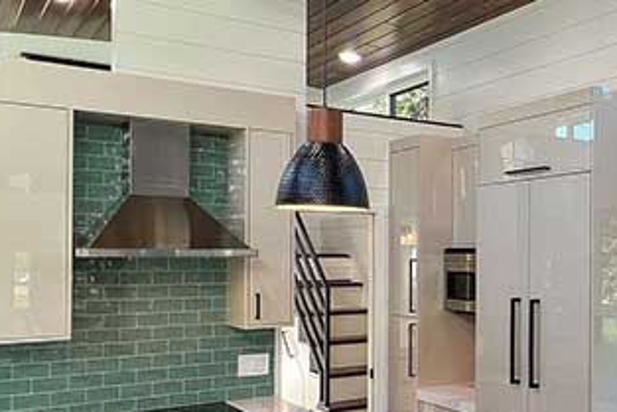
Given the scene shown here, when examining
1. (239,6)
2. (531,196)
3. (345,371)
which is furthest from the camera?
(345,371)

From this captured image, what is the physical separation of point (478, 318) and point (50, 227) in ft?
6.71

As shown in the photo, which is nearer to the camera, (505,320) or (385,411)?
(505,320)

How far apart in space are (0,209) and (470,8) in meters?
2.93

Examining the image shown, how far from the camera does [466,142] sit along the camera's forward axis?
4.12 metres

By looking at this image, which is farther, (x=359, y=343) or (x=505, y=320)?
(x=359, y=343)

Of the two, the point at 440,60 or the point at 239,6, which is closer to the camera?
the point at 239,6

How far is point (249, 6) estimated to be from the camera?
4134 millimetres

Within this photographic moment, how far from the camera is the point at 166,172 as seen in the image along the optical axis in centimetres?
378

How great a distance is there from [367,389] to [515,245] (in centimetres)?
187

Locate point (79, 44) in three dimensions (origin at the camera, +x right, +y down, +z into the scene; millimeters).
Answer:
(-1547, -1122, 5617)

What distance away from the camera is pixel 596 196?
3012mm

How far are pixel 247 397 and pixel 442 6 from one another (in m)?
2.67

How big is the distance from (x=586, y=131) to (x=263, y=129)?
5.34 ft

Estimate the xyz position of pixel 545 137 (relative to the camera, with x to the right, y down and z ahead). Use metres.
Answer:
(1.12, -0.33, 3.30)

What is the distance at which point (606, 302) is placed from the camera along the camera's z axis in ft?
9.89

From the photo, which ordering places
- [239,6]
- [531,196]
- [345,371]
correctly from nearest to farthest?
[531,196] → [239,6] → [345,371]

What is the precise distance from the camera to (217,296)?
4.01 meters

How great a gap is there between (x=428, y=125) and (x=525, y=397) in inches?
83.5

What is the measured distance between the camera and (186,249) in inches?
138

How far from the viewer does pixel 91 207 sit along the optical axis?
381 cm

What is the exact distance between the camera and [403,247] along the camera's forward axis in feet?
14.6

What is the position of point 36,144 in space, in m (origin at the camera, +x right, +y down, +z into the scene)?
(-1.13, -0.25, 3.44)
